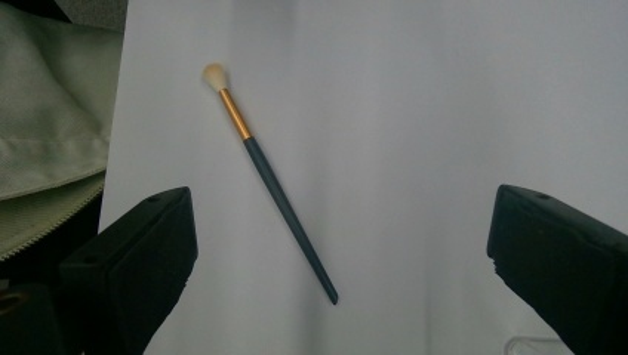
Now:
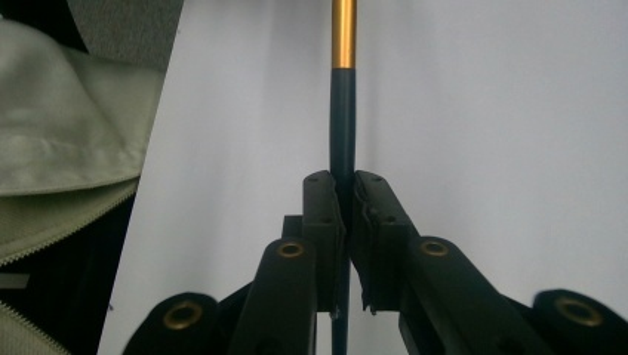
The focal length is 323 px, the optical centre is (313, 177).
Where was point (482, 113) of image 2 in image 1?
[498, 65]
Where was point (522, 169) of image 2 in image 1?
[546, 135]
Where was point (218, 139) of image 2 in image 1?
[181, 125]
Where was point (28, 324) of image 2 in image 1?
hidden
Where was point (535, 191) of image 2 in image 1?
[561, 162]
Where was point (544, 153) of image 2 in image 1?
[578, 111]
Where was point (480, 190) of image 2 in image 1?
[490, 164]
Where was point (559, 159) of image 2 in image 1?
[598, 118]
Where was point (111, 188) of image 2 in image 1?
[87, 181]
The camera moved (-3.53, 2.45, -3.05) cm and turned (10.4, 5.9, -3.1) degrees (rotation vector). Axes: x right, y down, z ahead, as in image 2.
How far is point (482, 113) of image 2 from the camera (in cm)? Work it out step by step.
In image 1: (498, 65)
Lens distortion: small
Without the rotation = (498, 65) rotated by (-10.4, -5.9, 3.1) degrees = (453, 140)
Shift in x = 453 − 482 = -29 px
Pixels from centre = 453 − 313 = 140 px
Depth = (focal length × move right − pixels from centre × move ahead) / shift = (323 × (-3.53) − 140 × (-3.05)) / (-29) = (-1140.19 − (-427)) / (-29) = -713.19 / (-29) = 24.6 cm
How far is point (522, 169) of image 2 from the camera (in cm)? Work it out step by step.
In image 1: (546, 135)
Lens distortion: small
Without the rotation = (546, 135) rotated by (-10.4, -5.9, 3.1) degrees = (498, 206)
Shift in y = 206 − 169 = 37 px
Pixels from centre = 206 − 177 = 29 px
Depth = (focal length × move down − pixels from centre × move ahead) / shift = (323 × 2.45 − 29 × (-3.05)) / 37 = (791.35 − (-88.45)) / 37 = 879.8 / 37 = 23.8 cm
